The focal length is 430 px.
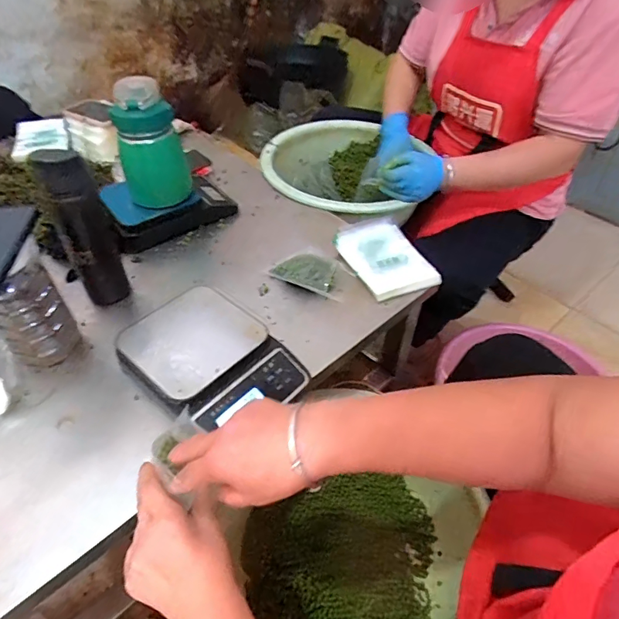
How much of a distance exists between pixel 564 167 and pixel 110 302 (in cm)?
84.1

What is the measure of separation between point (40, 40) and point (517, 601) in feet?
7.009

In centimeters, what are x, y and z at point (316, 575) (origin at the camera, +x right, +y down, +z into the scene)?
(1.0, 35.8, 58.5)

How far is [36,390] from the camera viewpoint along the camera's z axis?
556 millimetres

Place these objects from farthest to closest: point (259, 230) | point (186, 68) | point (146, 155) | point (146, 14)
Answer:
point (186, 68) → point (146, 14) → point (259, 230) → point (146, 155)

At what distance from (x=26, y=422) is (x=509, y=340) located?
623mm

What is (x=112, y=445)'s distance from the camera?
0.498 meters

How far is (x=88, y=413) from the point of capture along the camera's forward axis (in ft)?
1.721

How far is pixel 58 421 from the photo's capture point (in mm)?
518

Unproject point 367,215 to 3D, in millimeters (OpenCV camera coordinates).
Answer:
(112, -181, 836)

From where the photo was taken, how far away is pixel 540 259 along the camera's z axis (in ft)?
4.890

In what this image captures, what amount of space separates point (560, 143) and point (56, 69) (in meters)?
1.821

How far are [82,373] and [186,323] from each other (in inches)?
6.00

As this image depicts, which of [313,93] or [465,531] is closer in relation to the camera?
[465,531]

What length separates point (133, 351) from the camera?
1.715ft

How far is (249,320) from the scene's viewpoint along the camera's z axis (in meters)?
0.561

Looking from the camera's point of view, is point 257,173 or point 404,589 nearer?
point 404,589

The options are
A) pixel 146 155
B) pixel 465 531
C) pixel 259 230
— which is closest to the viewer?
pixel 465 531

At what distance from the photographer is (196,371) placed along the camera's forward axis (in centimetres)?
50.5

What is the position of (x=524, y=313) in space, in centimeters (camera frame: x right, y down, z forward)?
(62.1, 1.3, 125.3)

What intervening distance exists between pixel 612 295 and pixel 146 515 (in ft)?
5.215

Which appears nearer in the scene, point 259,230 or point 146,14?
point 259,230

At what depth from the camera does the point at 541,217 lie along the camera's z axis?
968mm
